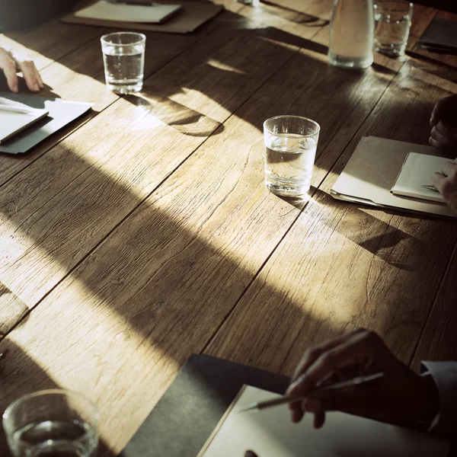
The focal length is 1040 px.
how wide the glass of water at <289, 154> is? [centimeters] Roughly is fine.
Approx. 7 cm.
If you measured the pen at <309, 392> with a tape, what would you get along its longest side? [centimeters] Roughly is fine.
Approx. 14 cm.
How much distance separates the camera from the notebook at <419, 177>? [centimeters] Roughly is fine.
Approx. 141 cm.
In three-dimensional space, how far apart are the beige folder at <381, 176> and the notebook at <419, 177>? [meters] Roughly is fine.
Approx. 0.05 m.
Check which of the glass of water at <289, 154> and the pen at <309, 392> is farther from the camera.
The glass of water.
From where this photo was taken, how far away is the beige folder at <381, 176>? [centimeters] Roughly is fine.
Approx. 143 cm.
